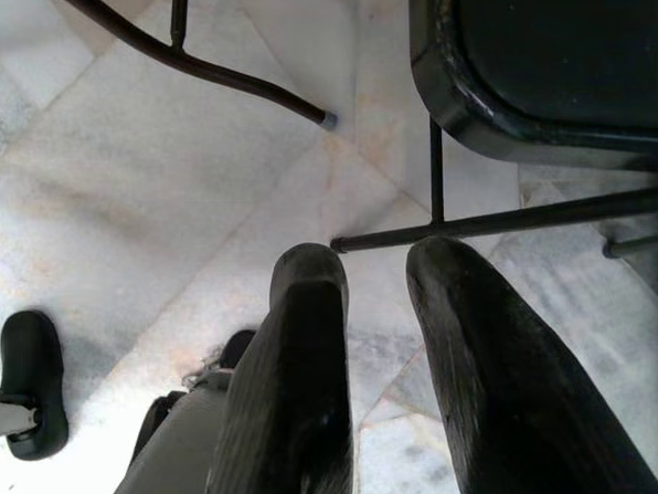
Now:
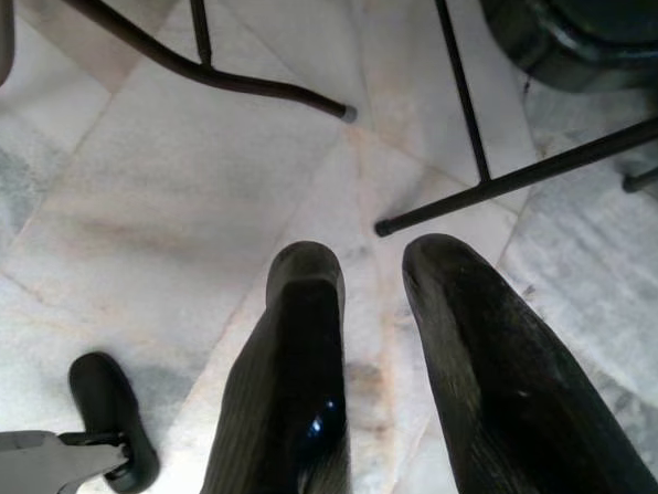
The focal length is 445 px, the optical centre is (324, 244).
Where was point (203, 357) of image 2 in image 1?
[132, 338]
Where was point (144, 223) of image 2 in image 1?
[100, 194]
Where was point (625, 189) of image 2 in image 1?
[605, 253]
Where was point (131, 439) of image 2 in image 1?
[43, 405]
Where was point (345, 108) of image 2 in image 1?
[324, 116]
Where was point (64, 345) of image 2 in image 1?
out of view
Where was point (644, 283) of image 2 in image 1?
[602, 355]
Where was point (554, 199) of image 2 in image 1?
[528, 249]
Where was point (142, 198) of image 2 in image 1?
[104, 168]
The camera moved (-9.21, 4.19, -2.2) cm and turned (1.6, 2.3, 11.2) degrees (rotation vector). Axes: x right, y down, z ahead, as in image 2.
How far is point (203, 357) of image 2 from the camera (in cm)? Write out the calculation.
Same point in image 1: (132, 338)
Lens distortion: small
Without the rotation = (132, 338) rotated by (-1.6, -2.3, -11.2) degrees = (133, 391)
Shift in x = 133 - 203 = -70 px
Pixels from centre = 133 - 324 = -191 px
Depth = (focal length * move right - pixels from centre * move ahead) / shift = (445 * (-9.21) - (-191) * (-2.2)) / (-70) = (-4098.45 - 420.2) / (-70) = -4518.65 / (-70) = 64.6 cm
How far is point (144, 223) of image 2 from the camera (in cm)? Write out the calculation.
Same point in image 1: (100, 194)
Lens distortion: small
Without the rotation = (100, 194) rotated by (-1.6, -2.3, -11.2) degrees = (73, 253)
Shift in x = 73 - 144 = -71 px
Pixels from centre = 73 - 324 = -251 px
Depth = (focal length * move right - pixels from centre * move ahead) / shift = (445 * (-9.21) - (-251) * (-2.2)) / (-71) = (-4098.45 - 552.2) / (-71) = -4650.65 / (-71) = 65.5 cm
